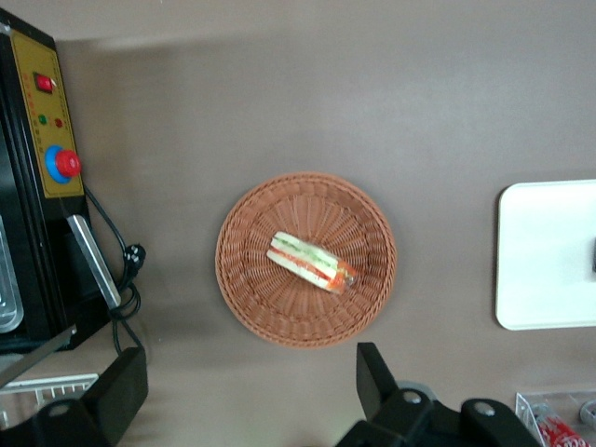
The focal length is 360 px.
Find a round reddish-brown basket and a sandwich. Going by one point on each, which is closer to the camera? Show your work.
Round reddish-brown basket: at (243, 308), depth ≈ 60.6 cm
Sandwich: at (312, 264), depth ≈ 53.5 cm
Compare the depths: 53.5 < 60.6
Closer to the camera: sandwich
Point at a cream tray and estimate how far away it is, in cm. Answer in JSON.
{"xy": [540, 280], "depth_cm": 64.6}
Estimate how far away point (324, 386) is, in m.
0.675
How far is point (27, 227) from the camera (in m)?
0.482
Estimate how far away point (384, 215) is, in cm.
63.0
